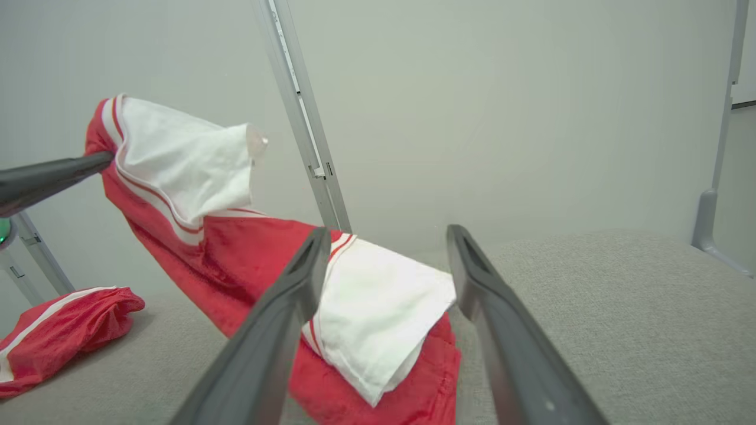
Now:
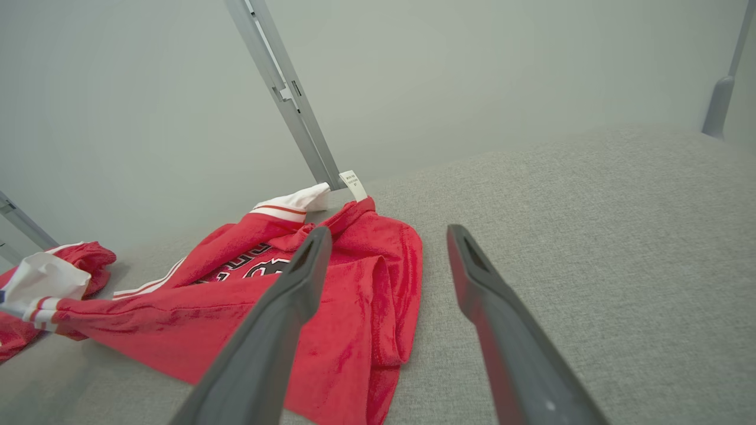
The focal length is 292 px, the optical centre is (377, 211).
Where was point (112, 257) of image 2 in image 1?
[141, 305]
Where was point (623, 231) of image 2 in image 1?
[619, 329]
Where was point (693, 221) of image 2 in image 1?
[679, 324]
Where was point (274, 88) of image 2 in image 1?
[309, 166]
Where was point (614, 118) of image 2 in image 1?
[610, 219]
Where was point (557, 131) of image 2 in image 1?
[559, 227]
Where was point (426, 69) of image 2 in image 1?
[442, 164]
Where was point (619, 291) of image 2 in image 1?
[617, 382]
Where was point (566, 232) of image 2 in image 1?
[570, 326]
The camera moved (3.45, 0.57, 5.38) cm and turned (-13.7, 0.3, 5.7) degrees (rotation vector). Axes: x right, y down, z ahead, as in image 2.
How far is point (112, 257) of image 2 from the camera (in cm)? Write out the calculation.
Same point in image 1: (141, 305)
Lens distortion: too large to triangulate
Depth ≈ 44.8 cm
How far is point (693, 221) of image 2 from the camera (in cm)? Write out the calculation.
Same point in image 1: (679, 324)
Lens distortion: too large to triangulate
Depth ≈ 22.3 cm
